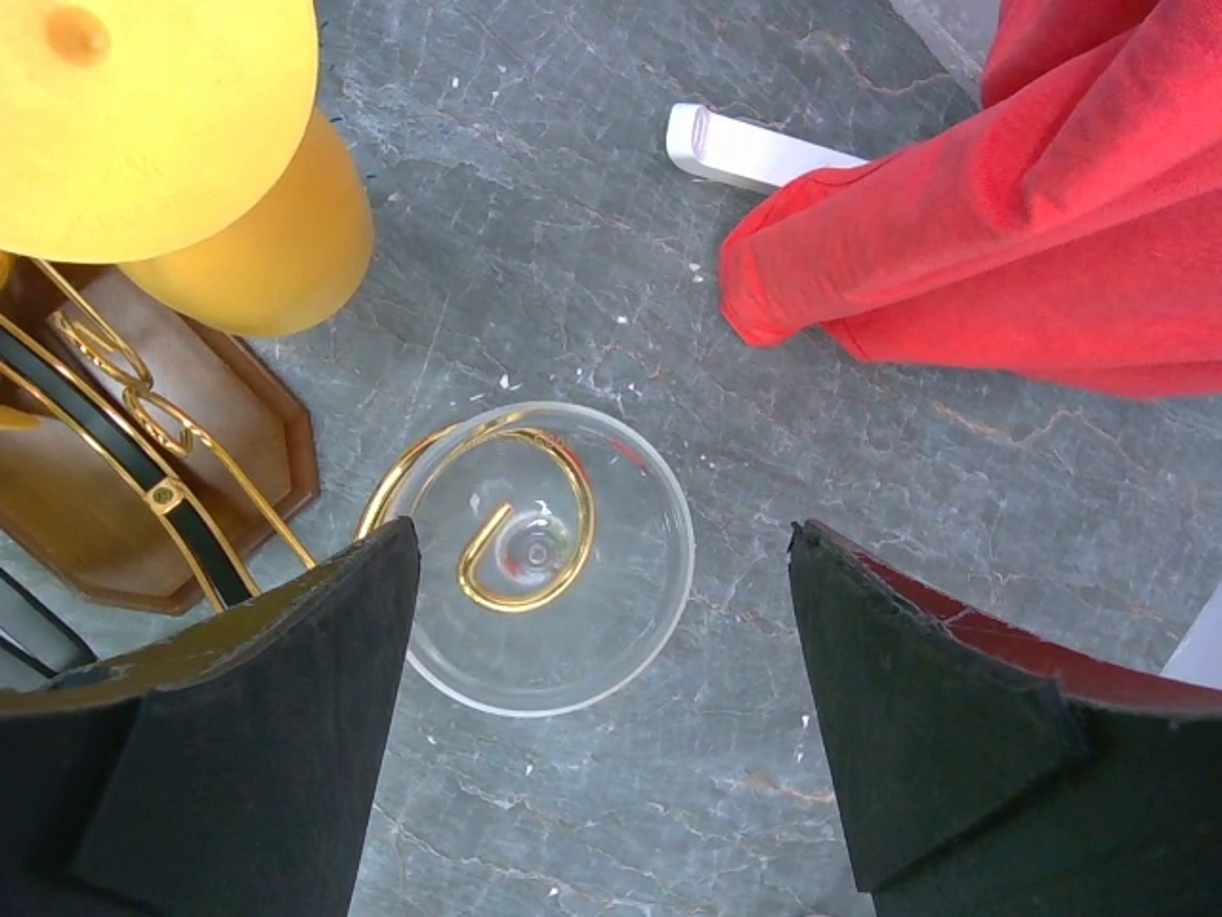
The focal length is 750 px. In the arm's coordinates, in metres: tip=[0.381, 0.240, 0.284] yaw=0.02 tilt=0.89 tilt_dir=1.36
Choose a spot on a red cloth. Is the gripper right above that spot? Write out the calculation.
Red cloth: pixel (1041, 239)
Going straight down, the gripper lands at: (471, 477)
Error right in the picture ≈ 0.140 m
Error up in the picture ≈ 0.078 m
Picture right, in the arm's axes = (cos(yaw), sin(yaw)) = (cos(0.02), sin(0.02)) = (1.000, 0.020)
Picture up, in the arm's axes = (-sin(yaw), cos(yaw)) = (-0.020, 1.000)
Move = error right · picture right + error up · picture up = 0.140 · (1.000, 0.020) + 0.078 · (-0.020, 1.000) = (0.138, 0.081) m
Goal = tip + move = (0.381, 0.240) + (0.138, 0.081) = (0.519, 0.321) m
Distance to move = √(0.138² + 0.081²) = 0.160 m
Lined up (within 0.02 m)? 0.160 ≥ 0.02, so no
